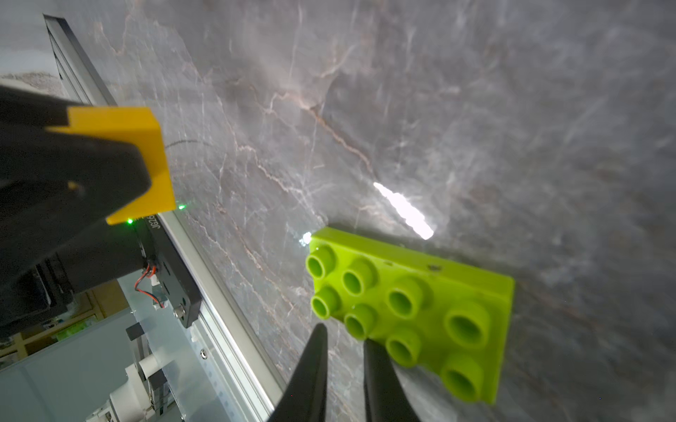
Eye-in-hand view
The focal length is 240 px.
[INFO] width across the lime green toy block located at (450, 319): 3.2 centimetres
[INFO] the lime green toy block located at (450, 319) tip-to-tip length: 5.8 centimetres
